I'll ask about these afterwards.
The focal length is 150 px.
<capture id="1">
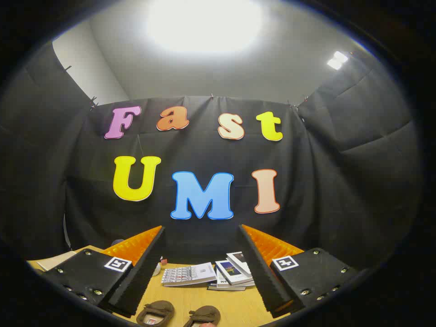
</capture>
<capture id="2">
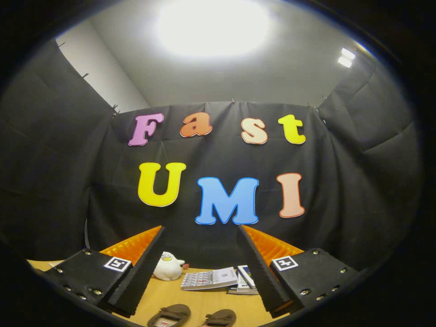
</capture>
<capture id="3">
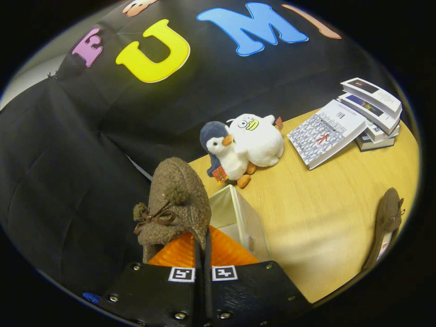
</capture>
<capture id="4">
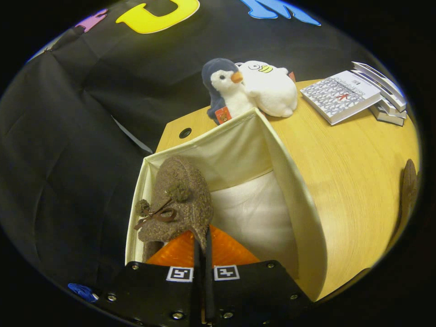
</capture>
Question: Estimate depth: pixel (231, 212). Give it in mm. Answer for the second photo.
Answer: Somewhere near 777 mm.

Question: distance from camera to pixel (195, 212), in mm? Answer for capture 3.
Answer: Close to 127 mm.

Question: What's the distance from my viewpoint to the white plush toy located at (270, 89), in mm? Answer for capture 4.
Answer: It's about 295 mm away.

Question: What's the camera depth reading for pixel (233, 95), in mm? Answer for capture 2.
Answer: I'd estimate 2236 mm.

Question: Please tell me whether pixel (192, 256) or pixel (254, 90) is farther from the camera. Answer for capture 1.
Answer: Pixel (254, 90), by depth.

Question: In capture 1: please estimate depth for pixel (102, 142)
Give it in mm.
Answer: Roughly 843 mm from the viewpoint.

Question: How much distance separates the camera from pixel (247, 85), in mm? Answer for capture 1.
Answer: I'd say 2060 mm.

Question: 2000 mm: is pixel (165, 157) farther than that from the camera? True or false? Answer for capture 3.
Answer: false

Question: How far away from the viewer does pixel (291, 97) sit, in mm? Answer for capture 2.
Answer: Close to 2099 mm.

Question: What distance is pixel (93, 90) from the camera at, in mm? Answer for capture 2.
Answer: 814 mm, roughly.

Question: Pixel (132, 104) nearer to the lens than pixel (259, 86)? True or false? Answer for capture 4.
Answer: false

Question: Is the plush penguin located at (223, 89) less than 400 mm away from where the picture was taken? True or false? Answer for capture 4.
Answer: true

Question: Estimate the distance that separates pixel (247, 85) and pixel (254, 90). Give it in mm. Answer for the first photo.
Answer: About 150 mm.

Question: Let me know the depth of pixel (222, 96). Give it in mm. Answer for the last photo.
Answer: Its depth is about 312 mm.

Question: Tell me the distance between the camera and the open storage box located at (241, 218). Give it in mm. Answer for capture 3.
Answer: Roughly 229 mm from the viewpoint.

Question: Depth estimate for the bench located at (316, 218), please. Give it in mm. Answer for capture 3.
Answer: The depth is 281 mm.

